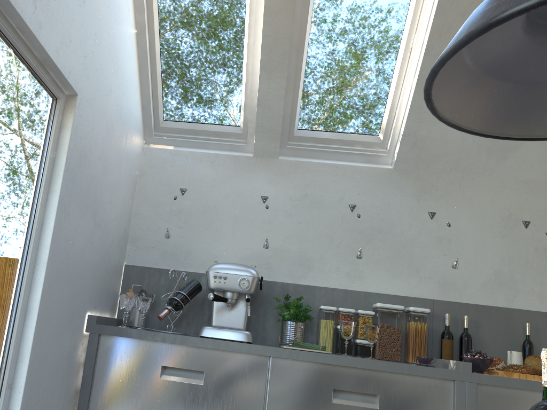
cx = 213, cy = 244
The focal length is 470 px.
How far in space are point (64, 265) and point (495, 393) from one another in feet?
7.52

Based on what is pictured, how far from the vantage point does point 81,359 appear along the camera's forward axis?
2641mm

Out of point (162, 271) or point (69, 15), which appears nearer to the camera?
point (69, 15)

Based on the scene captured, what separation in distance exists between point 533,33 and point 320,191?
8.18ft

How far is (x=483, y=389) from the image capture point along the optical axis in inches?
95.6

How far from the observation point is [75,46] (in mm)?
2169

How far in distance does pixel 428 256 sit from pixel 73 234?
2.27 metres

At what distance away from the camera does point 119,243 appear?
3130 mm

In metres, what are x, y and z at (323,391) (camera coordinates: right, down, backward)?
(0.57, 0.78, -2.49)

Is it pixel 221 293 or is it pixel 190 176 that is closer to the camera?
pixel 221 293

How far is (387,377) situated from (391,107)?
5.86 ft

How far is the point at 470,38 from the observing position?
0.63 metres

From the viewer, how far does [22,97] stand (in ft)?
6.25

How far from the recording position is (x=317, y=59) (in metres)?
3.07

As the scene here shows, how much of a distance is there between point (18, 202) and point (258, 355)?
4.73 ft

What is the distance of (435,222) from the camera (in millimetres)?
3159

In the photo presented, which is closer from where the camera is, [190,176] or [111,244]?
[111,244]

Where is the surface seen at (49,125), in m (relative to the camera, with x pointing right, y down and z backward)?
(-0.76, -0.55, -2.16)

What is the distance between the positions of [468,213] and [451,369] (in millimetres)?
1157

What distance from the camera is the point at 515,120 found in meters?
0.89

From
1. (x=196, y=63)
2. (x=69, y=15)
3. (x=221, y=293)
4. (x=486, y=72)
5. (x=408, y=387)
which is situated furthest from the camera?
(x=196, y=63)

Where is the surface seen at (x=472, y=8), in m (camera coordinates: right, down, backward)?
(1.46, -1.33, -2.63)

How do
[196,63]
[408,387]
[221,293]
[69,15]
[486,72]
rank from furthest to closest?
[196,63] → [221,293] → [408,387] → [69,15] → [486,72]
